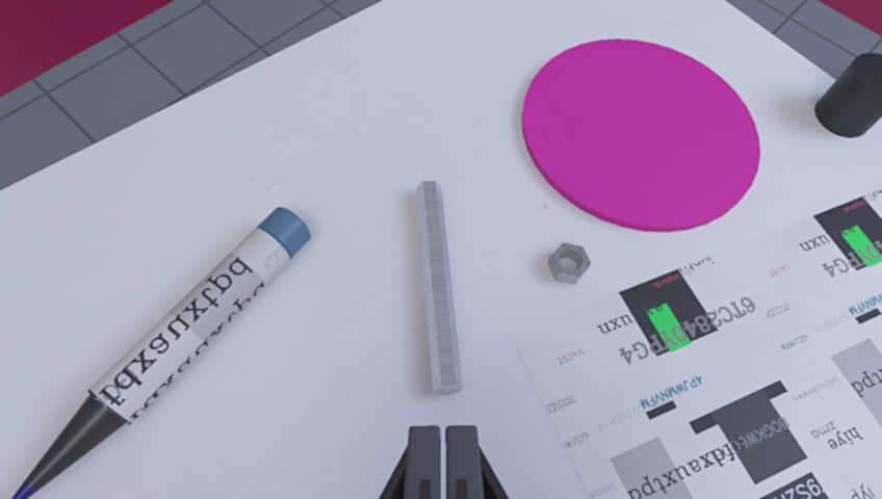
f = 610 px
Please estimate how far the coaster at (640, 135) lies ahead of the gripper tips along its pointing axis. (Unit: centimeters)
15.2 cm in the pointing direction.
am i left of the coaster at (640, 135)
yes
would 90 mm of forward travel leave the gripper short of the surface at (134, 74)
yes
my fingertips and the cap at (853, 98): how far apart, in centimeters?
approx 23.3 cm
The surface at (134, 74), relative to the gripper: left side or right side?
The answer is left.
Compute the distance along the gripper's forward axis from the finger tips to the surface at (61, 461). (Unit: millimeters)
Close to 42 mm.
